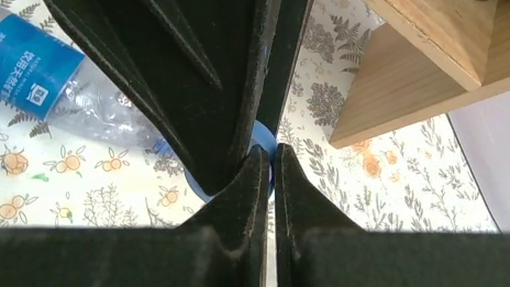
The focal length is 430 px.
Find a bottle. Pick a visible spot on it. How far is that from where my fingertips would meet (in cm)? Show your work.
Where the fingertips would meet: at (273, 155), depth ≈ 14.9 cm
Bottle: at (4, 55), depth ≈ 32.3 cm
Forward = object depth - fingertip depth = 32.3 - 14.9 = 17.4 cm
Right of the fingertips ≈ -20.4 cm
Down from the fingertips ≈ -5.2 cm
Total distance = sqrt(forward^2 + right^2 + down^2) = sqrt(17.4^2 + (-20.4)^2 + (-5.2)^2) = 27.3 cm
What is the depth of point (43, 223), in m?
0.355
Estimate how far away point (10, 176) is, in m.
0.353
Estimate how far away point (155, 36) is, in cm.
11.4
